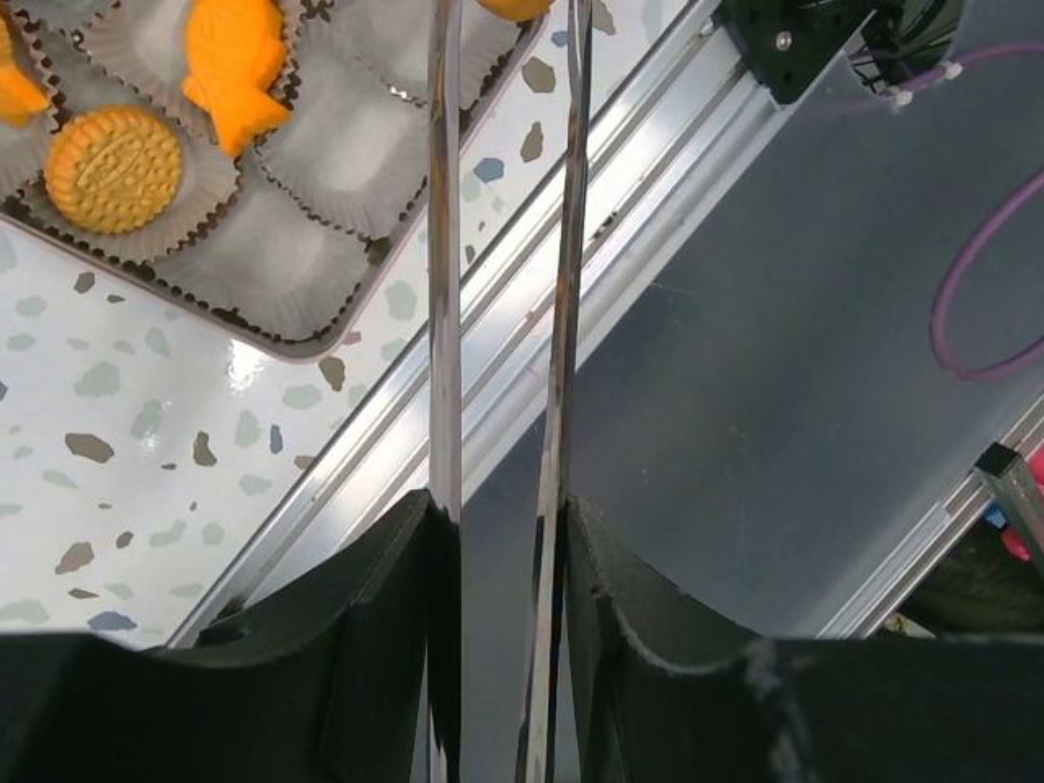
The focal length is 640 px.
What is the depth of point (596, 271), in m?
0.359
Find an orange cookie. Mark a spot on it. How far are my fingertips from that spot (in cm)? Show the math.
Where the fingertips would meet: pixel (497, 502), depth ~ 14.8 cm
Orange cookie: pixel (115, 162), depth ~ 22.4 cm
Forward = object depth - fingertip depth = 22.4 - 14.8 = 7.6 cm
Right of the fingertips ~ -14.0 cm
Down from the fingertips ~ -10.8 cm
Straight-line distance = sqrt(forward**2 + right**2 + down**2) = sqrt(7.6**2 + (-14.0)**2 + (-10.8)**2) = 19.2 cm
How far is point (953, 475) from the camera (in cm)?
59.5
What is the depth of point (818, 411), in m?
0.476
